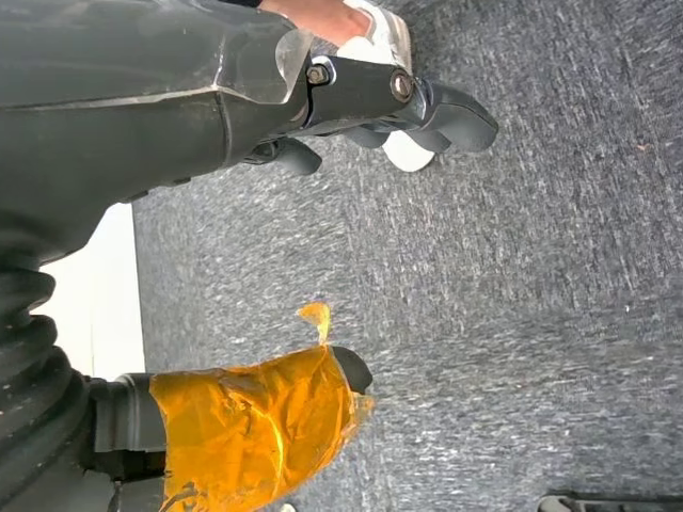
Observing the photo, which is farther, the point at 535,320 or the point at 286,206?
the point at 286,206

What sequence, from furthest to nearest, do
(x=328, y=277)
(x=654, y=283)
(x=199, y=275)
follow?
1. (x=199, y=275)
2. (x=328, y=277)
3. (x=654, y=283)

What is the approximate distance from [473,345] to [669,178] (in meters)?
0.313

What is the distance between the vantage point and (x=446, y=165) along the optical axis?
2.182 ft

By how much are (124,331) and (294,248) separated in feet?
2.501

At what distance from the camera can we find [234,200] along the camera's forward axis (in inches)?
41.07

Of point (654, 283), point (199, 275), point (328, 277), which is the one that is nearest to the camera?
point (654, 283)

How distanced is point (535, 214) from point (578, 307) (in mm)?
128

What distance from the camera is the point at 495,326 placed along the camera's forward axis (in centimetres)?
60.7

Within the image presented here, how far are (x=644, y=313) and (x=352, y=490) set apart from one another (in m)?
0.551

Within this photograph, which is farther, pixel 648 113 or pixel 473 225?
pixel 473 225

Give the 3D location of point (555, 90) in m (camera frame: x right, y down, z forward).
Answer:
(0.269, -0.208, 0.558)

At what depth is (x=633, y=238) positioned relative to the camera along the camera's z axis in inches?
19.43

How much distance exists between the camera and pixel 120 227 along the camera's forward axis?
1.385 meters

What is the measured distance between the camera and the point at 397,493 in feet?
2.350

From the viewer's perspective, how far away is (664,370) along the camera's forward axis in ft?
1.539

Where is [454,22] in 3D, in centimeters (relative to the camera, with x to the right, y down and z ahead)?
(16.5, -34.1, 66.2)

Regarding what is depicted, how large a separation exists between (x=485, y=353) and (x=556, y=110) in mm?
330

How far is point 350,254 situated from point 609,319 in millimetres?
419

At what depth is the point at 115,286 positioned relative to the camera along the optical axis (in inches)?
54.03

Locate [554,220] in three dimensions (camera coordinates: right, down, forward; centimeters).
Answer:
(26.6, -4.5, 55.5)

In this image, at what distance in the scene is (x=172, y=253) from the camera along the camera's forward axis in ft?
4.063

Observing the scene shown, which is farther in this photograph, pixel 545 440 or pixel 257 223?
pixel 257 223
